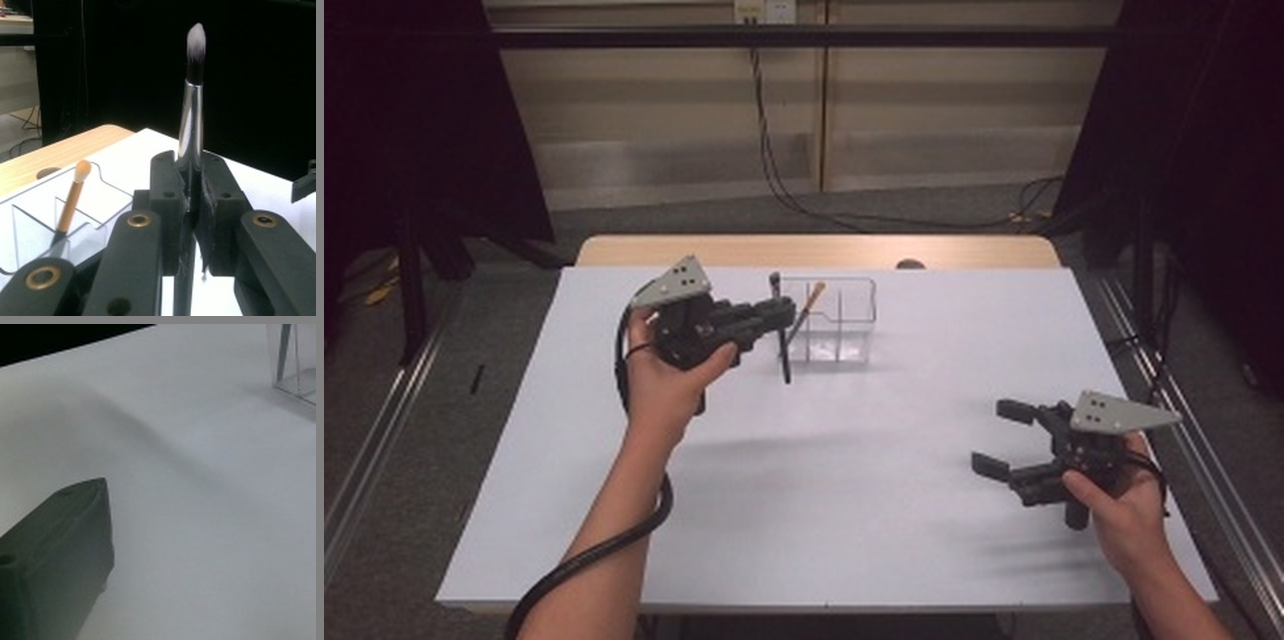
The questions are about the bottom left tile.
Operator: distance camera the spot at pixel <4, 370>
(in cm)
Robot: It's 58.4 cm away.
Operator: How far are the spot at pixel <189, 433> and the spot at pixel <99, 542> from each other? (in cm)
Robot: Roughly 25.1 cm in a straight line.
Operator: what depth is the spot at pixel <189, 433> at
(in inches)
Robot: Somewhere near 12.7 in.
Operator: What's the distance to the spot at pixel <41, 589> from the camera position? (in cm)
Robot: About 6.2 cm.
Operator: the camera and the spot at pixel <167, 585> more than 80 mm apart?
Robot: Yes.
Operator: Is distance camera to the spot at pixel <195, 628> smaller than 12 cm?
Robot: No.
